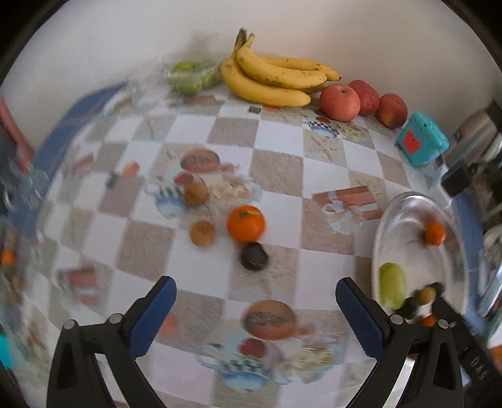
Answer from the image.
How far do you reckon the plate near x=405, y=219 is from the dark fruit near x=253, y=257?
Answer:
Approximately 22.0 cm.
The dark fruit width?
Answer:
Around 2.6 cm across.
